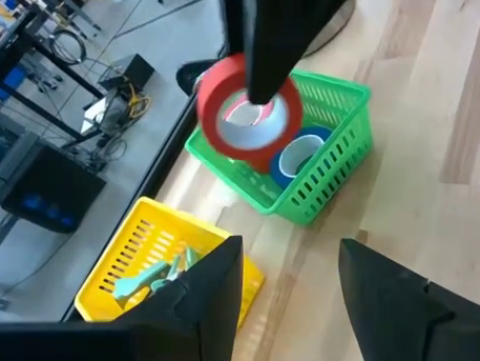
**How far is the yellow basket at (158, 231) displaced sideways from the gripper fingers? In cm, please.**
Lining my fingers up with the yellow basket at (158, 231) takes a sideways move of 11.5 centimetres to the left.

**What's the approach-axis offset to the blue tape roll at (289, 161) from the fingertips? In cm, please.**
The fingertips would draw even with the blue tape roll at (289, 161) after a forward move of 18.5 centimetres.

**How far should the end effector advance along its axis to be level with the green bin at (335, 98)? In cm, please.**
To be level with the green bin at (335, 98), the gripper must still advance 18.2 centimetres.

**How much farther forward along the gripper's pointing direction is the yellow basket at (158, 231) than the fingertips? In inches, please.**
The approach-axis offset between the TCP and the yellow basket at (158, 231) is 8.5 inches.

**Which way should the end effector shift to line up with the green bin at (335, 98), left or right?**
In this image, the green bin at (335, 98) sits on the gripper's right.

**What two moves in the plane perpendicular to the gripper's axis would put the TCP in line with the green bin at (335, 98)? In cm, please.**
To center the green bin at (335, 98) on the tool axis, the gripper moves 4.9 centimetres to the right and 3.5 centimetres up.

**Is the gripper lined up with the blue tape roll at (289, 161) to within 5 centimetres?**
yep

